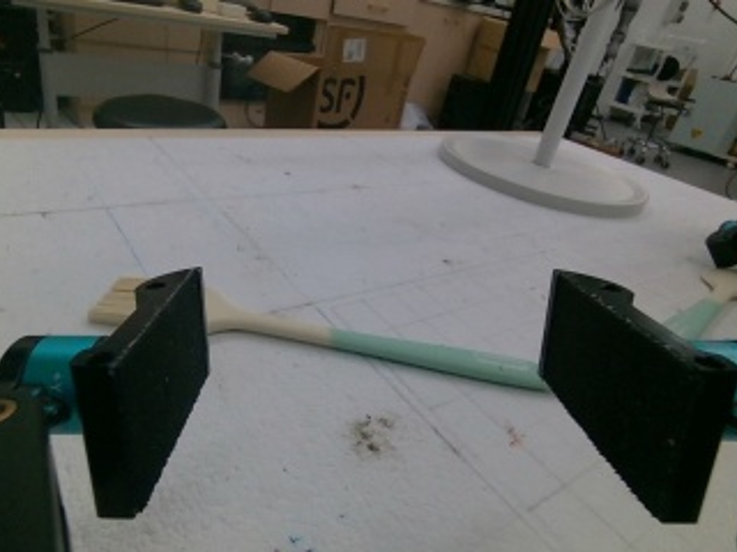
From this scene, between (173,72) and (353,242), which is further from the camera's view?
(173,72)

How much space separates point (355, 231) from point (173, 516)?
217mm

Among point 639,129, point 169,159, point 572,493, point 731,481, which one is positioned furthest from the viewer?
point 639,129

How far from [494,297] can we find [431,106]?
3.363 metres

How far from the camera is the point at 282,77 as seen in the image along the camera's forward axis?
68.00 inches

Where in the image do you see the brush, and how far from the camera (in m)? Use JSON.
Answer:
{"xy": [300, 332], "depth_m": 0.213}

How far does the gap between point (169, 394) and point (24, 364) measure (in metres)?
0.022

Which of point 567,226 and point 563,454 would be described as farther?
point 567,226

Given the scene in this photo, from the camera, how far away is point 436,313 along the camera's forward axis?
256 millimetres

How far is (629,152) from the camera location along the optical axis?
12.123 feet

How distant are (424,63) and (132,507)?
137.07 inches

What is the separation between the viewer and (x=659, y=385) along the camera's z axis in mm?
75

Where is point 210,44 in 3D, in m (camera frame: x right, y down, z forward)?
(-0.611, -0.895, 1.878)

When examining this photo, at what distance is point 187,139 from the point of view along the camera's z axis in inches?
16.31

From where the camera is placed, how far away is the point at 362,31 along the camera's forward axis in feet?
5.735

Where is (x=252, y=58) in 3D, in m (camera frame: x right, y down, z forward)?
(-0.451, -0.841, 1.892)

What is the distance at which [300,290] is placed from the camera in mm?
248

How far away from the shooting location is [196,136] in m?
0.431
